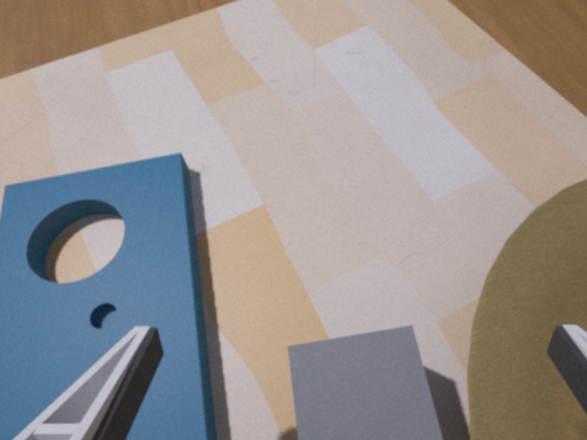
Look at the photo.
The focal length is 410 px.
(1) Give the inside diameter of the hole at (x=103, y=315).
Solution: Approximately 1.0 cm
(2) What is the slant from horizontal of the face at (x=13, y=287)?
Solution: Approximately 0°
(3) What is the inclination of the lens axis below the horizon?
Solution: Approximately 60°
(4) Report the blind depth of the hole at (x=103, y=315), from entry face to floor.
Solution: Approximately 0.5 cm
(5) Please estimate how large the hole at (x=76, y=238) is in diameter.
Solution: Approximately 3.9 cm
